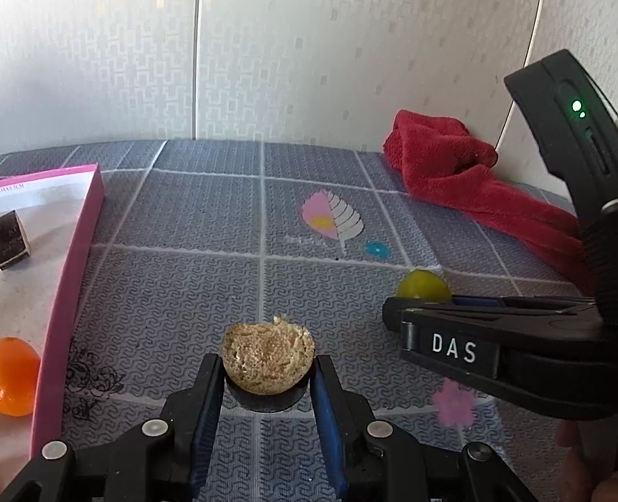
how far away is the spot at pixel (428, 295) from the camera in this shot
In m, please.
~0.178 m
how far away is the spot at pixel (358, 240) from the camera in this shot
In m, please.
~0.248 m
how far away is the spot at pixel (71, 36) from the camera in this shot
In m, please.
~0.233 m
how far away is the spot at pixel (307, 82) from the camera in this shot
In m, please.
~0.326 m
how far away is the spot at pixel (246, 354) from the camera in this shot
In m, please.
~0.106 m
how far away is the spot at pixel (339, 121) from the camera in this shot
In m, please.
~0.361 m
